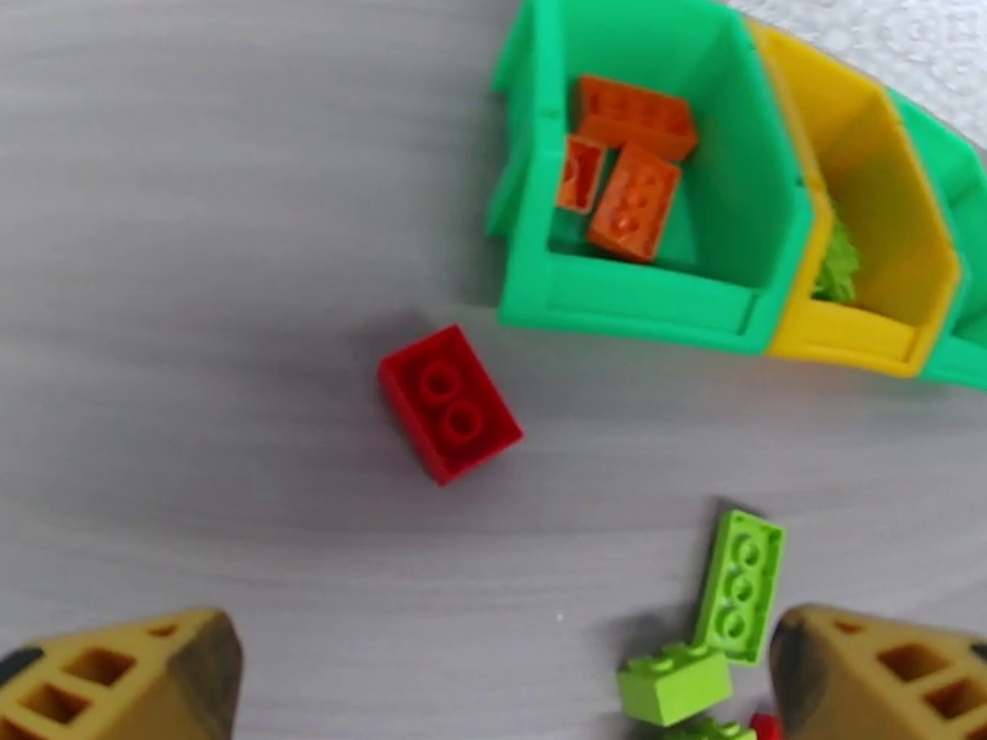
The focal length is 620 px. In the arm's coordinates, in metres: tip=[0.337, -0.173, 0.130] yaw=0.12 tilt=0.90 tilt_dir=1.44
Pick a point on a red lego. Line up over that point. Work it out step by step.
Red lego: at (451, 410)
Going straight down, the gripper lands at: (393, 621)
Gap right in the picture ≈ 0.015 m
Gap up in the picture ≈ 0.075 m
Picture right, in the arm's axes = (cos(yaw), sin(yaw)) = (cos(0.12), sin(0.12)) = (0.993, 0.120)
Picture up, in the arm's axes = (-sin(yaw), cos(yaw)) = (-0.120, 0.993)
Move = gap right × picture right + gap up × picture up = 0.015 × (0.993, 0.120) + 0.075 × (-0.120, 0.993) = (0.006, 0.076) m
New position = tip + move = (0.337, -0.173) + (0.006, 0.076) = (0.343, -0.097) m
Length of the move = √(0.006² + 0.076²) = 0.076 m
Lined up before moving (within 0.02 m)? 0.076 ≥ 0.02, so no
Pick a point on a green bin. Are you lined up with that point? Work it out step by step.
Green bin: at (592, 18)
Going straight down, the gripper lands at: (393, 621)
Gap right in the picture ≈ 0.073 m
Gap up in the picture ≈ 0.275 m
Picture right, in the arm's axes = (cos(yaw), sin(yaw)) = (cos(0.12), sin(0.12)) = (0.993, 0.120)
Picture up, in the arm's axes = (-sin(yaw), cos(yaw)) = (-0.120, 0.993)
Move = gap right × picture right + gap up × picture up = 0.073 × (0.993, 0.120) + 0.275 × (-0.120, 0.993) = (0.039, 0.282) m
New position = tip + move = (0.337, -0.173) + (0.039, 0.282) = (0.376, 0.109) m
Length of the move = √(0.039² + 0.282²) = 0.285 m
Lined up (within 0.02 m)? 0.285 ≥ 0.02, so no
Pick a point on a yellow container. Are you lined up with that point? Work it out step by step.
Yellow container: at (860, 163)
Going straight down, the gripper lands at: (393, 621)
Gap right in the picture ≈ 0.264 m
Gap up in the picture ≈ 0.245 m
Picture right, in the arm's axes = (cos(yaw), sin(yaw)) = (cos(0.12), sin(0.12)) = (0.993, 0.120)
Picture up, in the arm's axes = (-sin(yaw), cos(yaw)) = (-0.120, 0.993)
Move = gap right × picture right + gap up × picture up = 0.264 × (0.993, 0.120) + 0.245 × (-0.120, 0.993) = (0.233, 0.275) m
New position = tip + move = (0.337, -0.173) + (0.233, 0.275) = (0.570, 0.102) m
Length of the move = √(0.233² + 0.275²) = 0.360 m
Lined up (within 0.02 m)? 0.360 ≥ 0.02, so no
